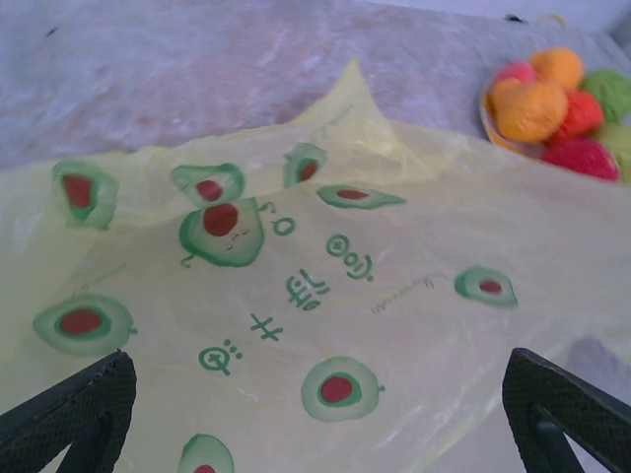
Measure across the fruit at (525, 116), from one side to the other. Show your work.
Real size ~ 5.9 cm
Edges: (523, 142), (529, 84)
Size in pixels = sqrt((529 - 523)**2 + (142 - 84)**2) = 58 px
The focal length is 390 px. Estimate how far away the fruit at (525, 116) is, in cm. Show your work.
Depth = focal length * real size / size in pixels = 390 * 5.9 / 58 = 39.7 cm
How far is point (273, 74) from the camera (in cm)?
39.2
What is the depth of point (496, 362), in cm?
29.6
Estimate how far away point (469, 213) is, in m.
0.334
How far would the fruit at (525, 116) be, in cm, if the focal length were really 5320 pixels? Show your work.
Depth = focal length * real size / size in pixels = 5320 * 5.9 / 58 = 541.2 cm
